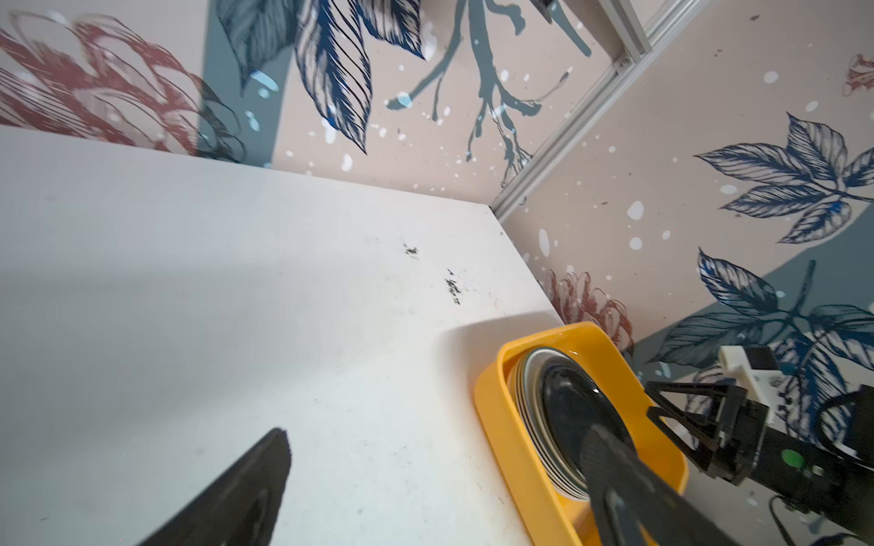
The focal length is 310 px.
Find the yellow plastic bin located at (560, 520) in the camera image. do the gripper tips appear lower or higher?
higher
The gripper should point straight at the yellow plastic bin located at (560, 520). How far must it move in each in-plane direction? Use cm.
right: 12.1 cm and down: 24.6 cm
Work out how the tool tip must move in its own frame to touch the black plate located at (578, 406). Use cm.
right: 19.7 cm, down: 25.8 cm and forward: 22.9 cm
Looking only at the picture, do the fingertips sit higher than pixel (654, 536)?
yes
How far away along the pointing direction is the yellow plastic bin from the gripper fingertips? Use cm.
roughly 9.7 cm
